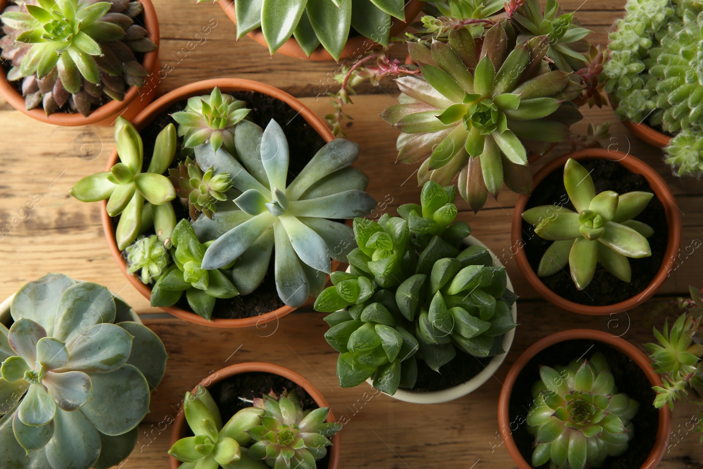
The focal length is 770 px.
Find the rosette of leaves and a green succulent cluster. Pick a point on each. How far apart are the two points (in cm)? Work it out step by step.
Rosette of leaves: at (481, 110), depth ≈ 43.7 cm
Green succulent cluster: at (414, 295), depth ≈ 42.6 cm
Gap in the image plane ≈ 11.2 cm
Depth gap = 43.7 - 42.6 = 1.1 cm
Straight-line distance = √(gap in the image plane² + depth gap²) = √(11.2² + 1.1²) = 11.3 cm
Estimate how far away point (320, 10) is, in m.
0.452
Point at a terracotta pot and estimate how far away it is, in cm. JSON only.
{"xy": [147, 120], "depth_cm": 50.9}
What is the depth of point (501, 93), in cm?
44.2
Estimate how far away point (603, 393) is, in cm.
47.2
